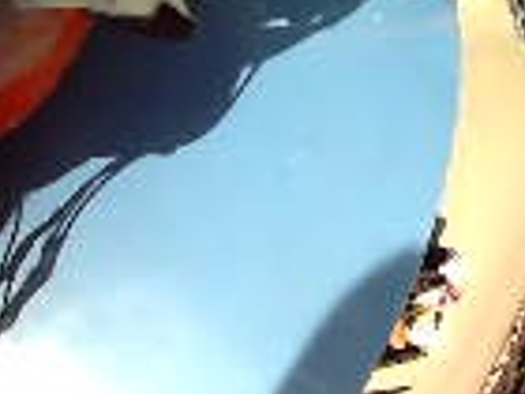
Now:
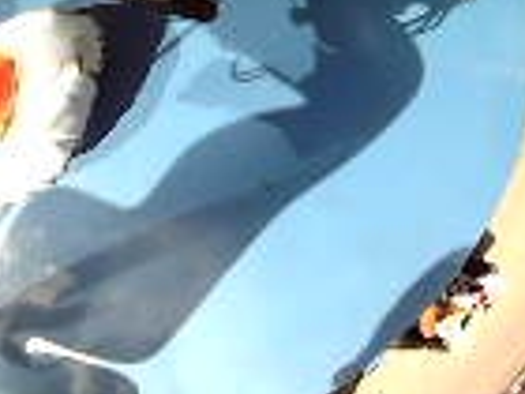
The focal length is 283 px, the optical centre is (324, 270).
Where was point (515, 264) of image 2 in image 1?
[471, 241]
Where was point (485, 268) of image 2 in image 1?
[443, 254]
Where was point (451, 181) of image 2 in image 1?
[332, 147]
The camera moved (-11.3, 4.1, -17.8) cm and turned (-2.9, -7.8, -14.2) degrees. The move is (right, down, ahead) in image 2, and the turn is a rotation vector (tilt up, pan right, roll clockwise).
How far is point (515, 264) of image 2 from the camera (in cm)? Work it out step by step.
In image 1: (471, 241)
Lens distortion: too large to triangulate
Depth ~ 201.4 cm
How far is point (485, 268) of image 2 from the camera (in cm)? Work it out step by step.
In image 1: (443, 254)
Lens distortion: too large to triangulate
Depth ~ 146.2 cm
